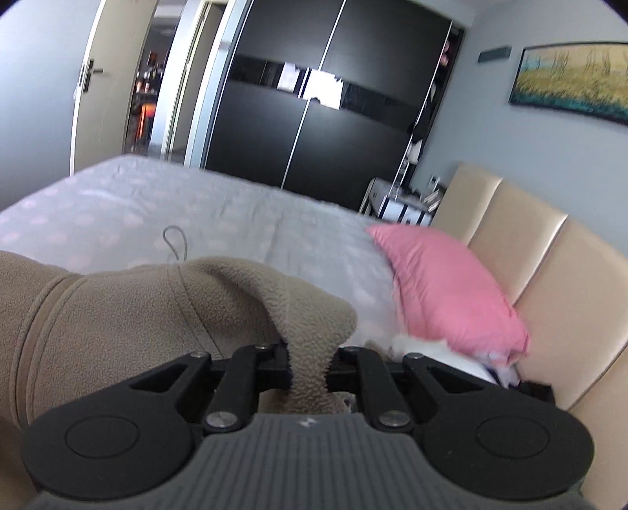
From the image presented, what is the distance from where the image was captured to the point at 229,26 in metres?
1.71

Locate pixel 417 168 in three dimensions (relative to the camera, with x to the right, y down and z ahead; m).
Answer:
(0.915, -0.818, 2.301)

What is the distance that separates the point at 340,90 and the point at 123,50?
6.080 feet

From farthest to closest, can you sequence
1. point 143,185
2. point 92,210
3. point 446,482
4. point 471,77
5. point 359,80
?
point 359,80 > point 471,77 > point 143,185 > point 92,210 > point 446,482

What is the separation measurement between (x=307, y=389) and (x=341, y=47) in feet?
8.19

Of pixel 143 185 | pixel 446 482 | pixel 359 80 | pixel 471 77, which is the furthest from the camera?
pixel 359 80

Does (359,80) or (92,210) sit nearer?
(92,210)

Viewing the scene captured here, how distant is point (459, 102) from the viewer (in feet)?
5.75

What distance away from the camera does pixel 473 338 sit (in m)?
0.74

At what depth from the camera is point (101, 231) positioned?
0.75 m

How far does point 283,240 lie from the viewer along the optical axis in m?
1.08

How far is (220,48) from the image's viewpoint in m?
1.81

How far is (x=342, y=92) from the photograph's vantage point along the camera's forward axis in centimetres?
205.6

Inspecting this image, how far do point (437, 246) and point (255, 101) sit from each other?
1.91 metres

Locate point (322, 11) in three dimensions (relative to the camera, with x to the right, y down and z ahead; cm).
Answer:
(9.5, -200.2, 168.0)

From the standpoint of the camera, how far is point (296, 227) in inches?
47.42

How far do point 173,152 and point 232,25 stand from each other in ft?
6.83

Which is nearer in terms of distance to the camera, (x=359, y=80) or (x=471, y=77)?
(x=471, y=77)

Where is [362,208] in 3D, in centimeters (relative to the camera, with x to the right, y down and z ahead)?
(41.2, -44.4, 227.6)

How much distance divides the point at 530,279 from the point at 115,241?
138.3 cm

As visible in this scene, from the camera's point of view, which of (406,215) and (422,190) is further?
(422,190)

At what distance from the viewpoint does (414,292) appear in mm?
903

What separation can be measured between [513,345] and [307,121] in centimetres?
212.4
